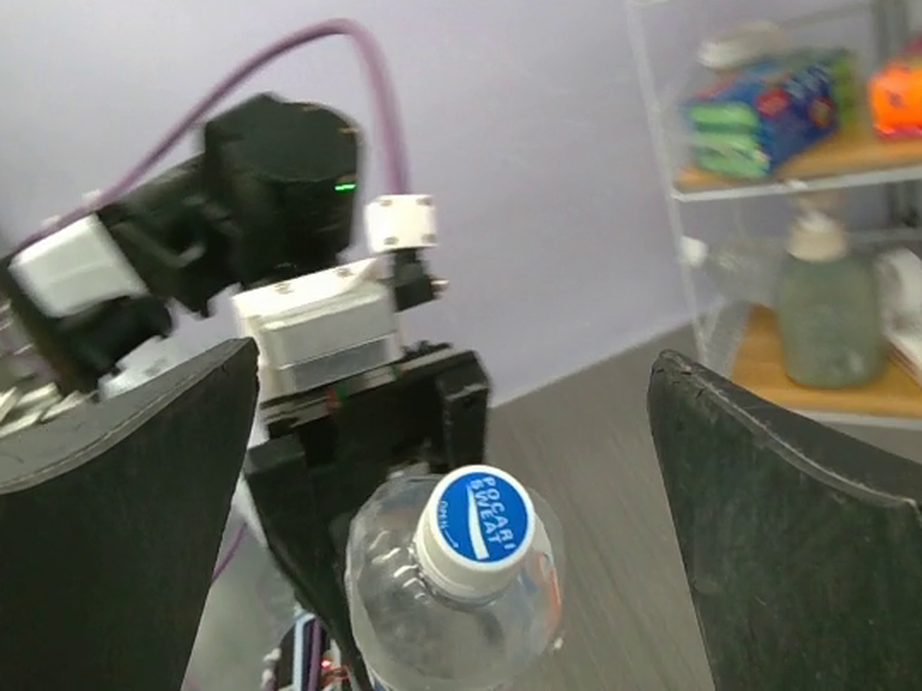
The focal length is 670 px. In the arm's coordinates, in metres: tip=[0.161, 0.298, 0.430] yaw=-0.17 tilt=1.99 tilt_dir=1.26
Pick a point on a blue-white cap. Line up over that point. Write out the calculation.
Blue-white cap: pixel (479, 520)
Spot straight below the gripper: (514, 534)
Offset right in the picture ≈ -0.008 m
Offset up in the picture ≈ 0.003 m
Picture right, in the arm's axes = (cos(yaw), sin(yaw)) = (cos(-0.17), sin(-0.17)) = (0.986, -0.169)
Picture up, in the arm's axes = (-sin(yaw), cos(yaw)) = (0.169, 0.986)
Move = offset right × picture right + offset up × picture up = -0.008 × (0.986, -0.169) + 0.003 × (0.169, 0.986) = (-0.007, 0.004) m
New position = tip + move = (0.161, 0.298) + (-0.007, 0.004) = (0.154, 0.302) m
Length of the move = √((-0.007)² + 0.004²) = 0.008 m
Lined up before moving (within 0.02 m)? 0.008 < 0.02, so yes
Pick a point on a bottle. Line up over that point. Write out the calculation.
Bottle: pixel (452, 575)
Spot straight below the gripper: (514, 534)
Offset right in the picture ≈ -0.018 m
Offset up in the picture ≈ -0.004 m
Picture right, in the arm's axes = (cos(yaw), sin(yaw)) = (cos(-0.17), sin(-0.17)) = (0.986, -0.169)
Picture up, in the arm's axes = (-sin(yaw), cos(yaw)) = (0.169, 0.986)
Move = offset right × picture right + offset up × picture up = -0.018 × (0.986, -0.169) + (-0.004) × (0.169, 0.986) = (-0.018, -0.001) m
New position = tip + move = (0.161, 0.298) + (-0.018, -0.001) = (0.143, 0.297) m
Length of the move = √((-0.018)² + (-0.001)²) = 0.018 m
Lined up before moving (within 0.02 m)? 0.018 < 0.02, so yes
